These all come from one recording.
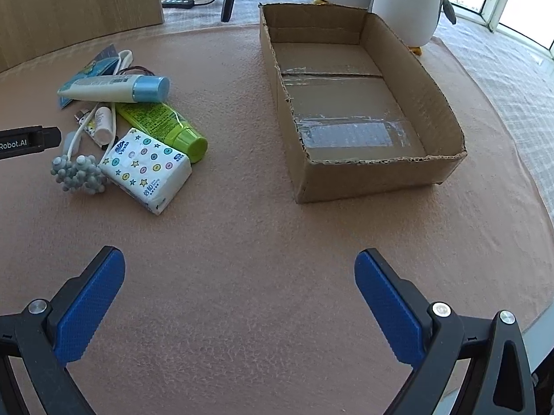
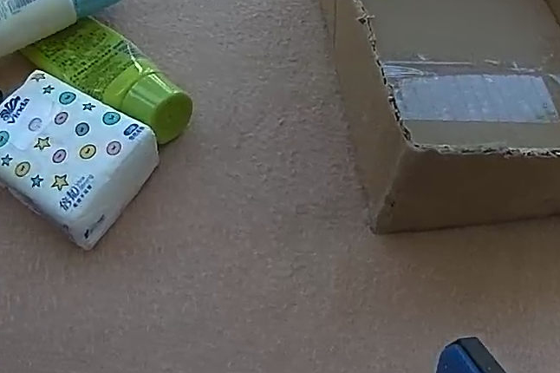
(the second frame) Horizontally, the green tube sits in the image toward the left.
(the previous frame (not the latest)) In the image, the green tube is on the left.
